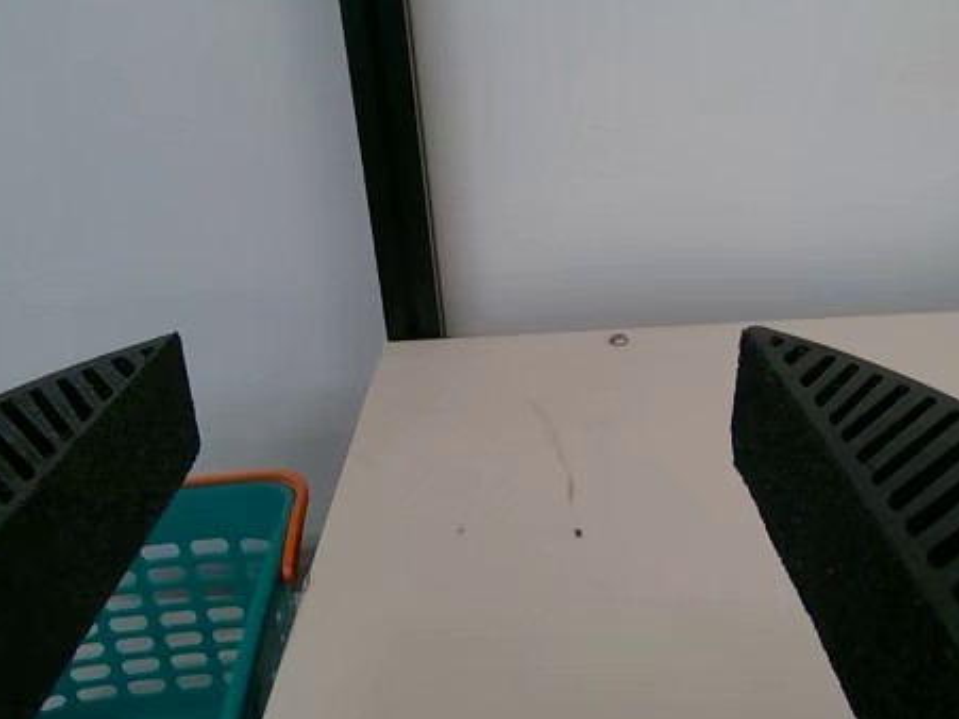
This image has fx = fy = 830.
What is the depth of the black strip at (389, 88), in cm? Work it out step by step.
Physical size ≈ 3.8 cm
Opposite edges: (353, 93), (413, 86)
Size in the image = √((413 − 353)² + (93 − 86)²) = 60 px
Distance from the camera = focal length × physical size ÷ size in the image = 830 × 3.8 ÷ 60 = 52.6 cm
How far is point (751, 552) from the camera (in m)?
0.389
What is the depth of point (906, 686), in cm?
8.0
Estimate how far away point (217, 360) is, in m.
0.665
